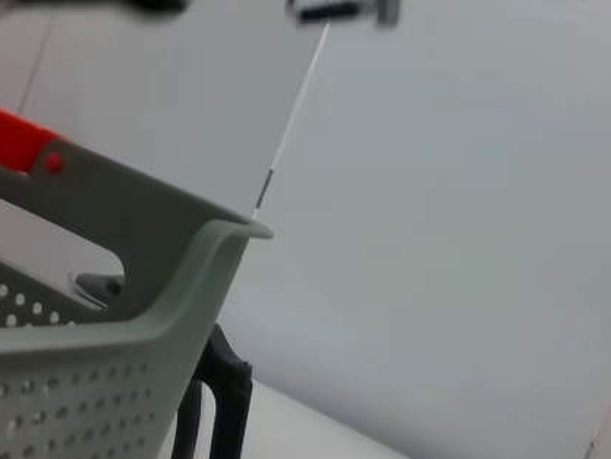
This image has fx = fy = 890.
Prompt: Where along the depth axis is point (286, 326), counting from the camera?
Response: 35.2in.

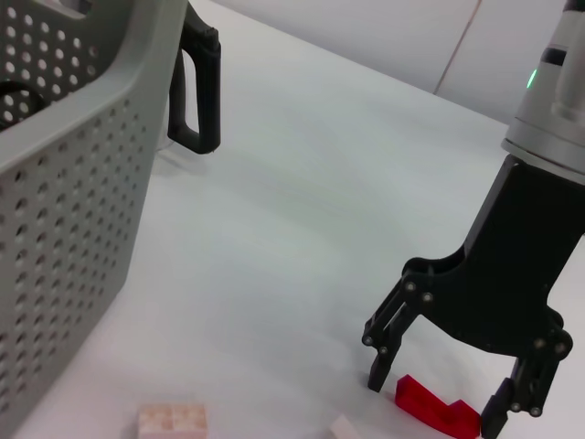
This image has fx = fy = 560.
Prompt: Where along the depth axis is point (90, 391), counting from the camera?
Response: 10.7in.

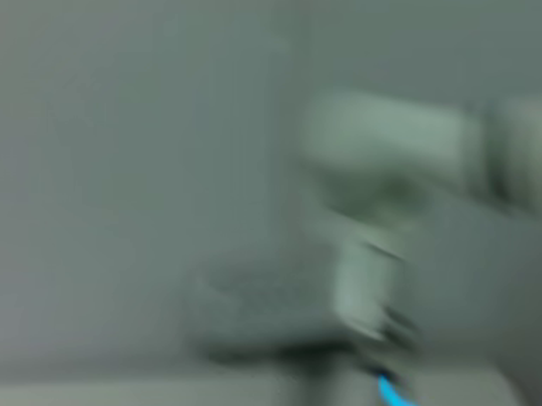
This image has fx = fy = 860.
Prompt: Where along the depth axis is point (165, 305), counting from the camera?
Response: 32.2in.

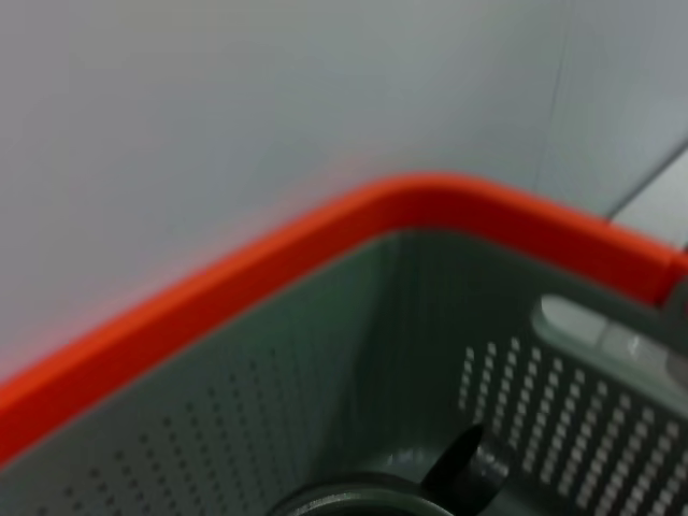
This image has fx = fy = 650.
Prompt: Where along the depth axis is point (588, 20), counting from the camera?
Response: 14.0in.

